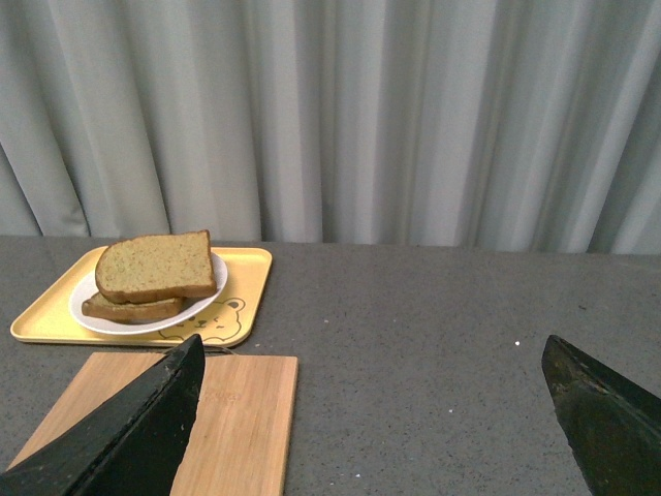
How far should you strafe to line up with the bamboo cutting board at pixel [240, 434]?
=> 9.1 centimeters left
Is the bamboo cutting board higher or lower than the gripper's aim point in the wrist camera, and by what distance?
=> 26.0 centimeters down
How far does the arm still need to advance before the fingertips are even with the bamboo cutting board?
=> ~16.4 centimeters
